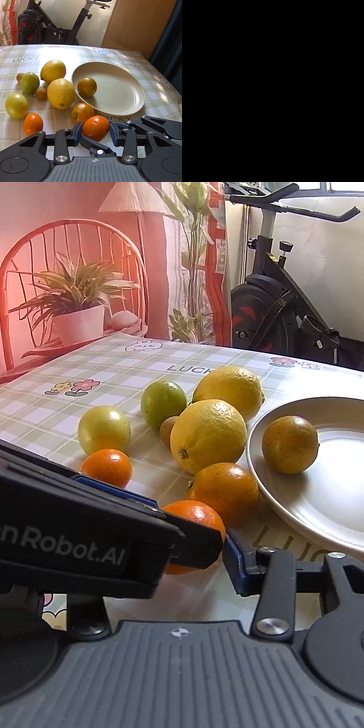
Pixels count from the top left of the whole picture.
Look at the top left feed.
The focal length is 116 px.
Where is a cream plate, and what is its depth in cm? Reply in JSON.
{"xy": [116, 88], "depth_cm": 30.7}
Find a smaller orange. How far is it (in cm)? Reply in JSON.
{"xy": [33, 123], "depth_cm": 15.2}
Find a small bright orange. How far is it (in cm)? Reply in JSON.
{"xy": [95, 128], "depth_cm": 13.6}
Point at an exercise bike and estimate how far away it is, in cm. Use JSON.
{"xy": [60, 28], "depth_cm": 73.8}
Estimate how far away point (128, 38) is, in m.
0.574
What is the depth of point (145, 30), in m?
0.515
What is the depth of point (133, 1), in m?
0.417
